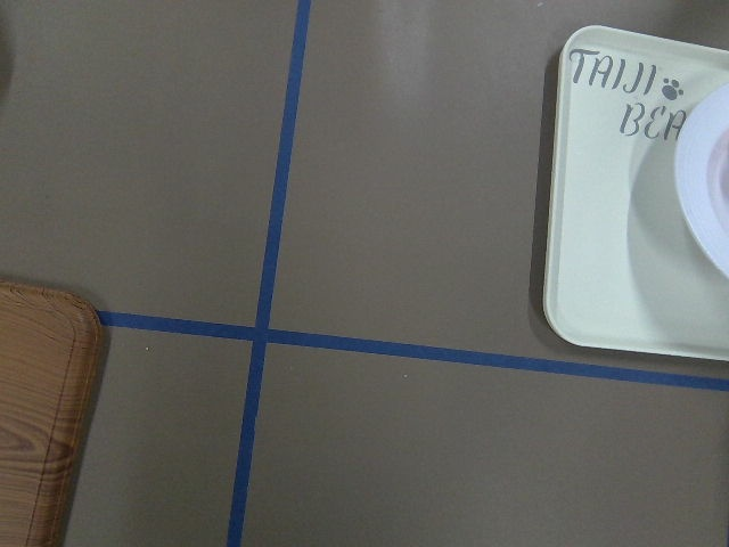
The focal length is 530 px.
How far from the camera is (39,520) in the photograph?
351mm

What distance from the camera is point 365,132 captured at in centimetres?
41.8

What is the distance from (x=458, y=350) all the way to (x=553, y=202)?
0.14 meters

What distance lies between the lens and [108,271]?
383 mm

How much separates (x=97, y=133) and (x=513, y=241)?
12.90 inches

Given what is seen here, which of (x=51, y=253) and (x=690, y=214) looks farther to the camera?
(x=690, y=214)

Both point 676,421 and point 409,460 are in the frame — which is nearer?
point 409,460

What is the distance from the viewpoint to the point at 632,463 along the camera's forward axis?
423mm

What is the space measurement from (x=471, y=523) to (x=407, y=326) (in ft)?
0.51

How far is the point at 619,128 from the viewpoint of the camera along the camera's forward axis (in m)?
0.45

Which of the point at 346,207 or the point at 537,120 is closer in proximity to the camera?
the point at 346,207

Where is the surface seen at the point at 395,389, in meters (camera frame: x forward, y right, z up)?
(0.404, 0.023, -0.086)

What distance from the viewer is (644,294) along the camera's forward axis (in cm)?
43.6

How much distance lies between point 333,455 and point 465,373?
0.387 feet

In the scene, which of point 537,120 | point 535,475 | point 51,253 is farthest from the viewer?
point 537,120

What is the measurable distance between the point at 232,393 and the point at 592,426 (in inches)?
11.11

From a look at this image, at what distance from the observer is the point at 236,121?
15.95 inches

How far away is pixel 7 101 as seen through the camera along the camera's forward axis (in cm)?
38.3

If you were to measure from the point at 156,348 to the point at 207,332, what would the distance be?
0.123 feet

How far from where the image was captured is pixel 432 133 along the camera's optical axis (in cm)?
42.6

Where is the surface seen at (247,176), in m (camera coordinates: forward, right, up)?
(0.403, -0.089, 0.076)

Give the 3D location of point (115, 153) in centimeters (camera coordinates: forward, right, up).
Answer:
(39.1, -18.4, 9.1)

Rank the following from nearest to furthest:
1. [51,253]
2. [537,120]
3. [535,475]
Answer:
1. [51,253]
2. [535,475]
3. [537,120]
